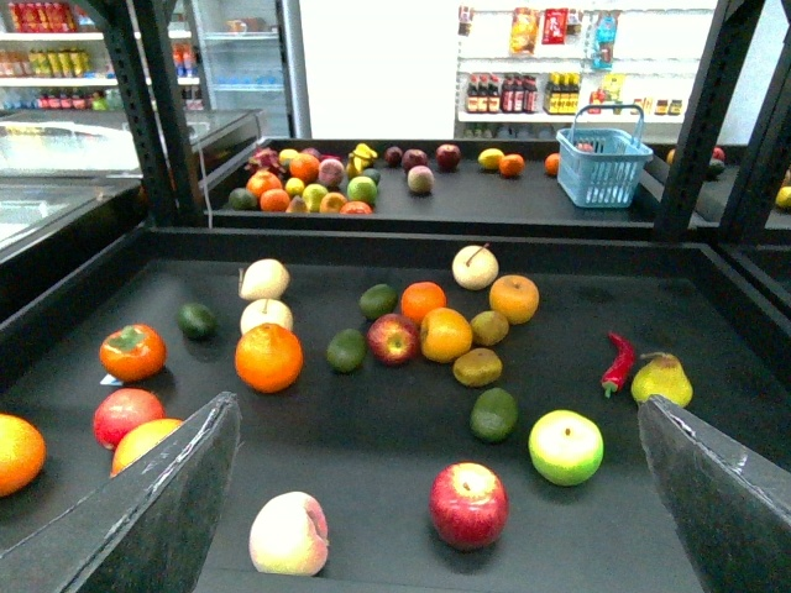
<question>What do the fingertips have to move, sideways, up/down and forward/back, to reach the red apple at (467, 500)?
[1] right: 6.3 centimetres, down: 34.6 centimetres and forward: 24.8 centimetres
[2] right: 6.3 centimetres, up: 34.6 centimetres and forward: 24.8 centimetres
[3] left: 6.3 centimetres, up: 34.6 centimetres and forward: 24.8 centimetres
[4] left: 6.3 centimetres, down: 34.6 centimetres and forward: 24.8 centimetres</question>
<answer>1</answer>
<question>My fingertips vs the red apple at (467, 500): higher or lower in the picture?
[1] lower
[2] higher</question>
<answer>2</answer>
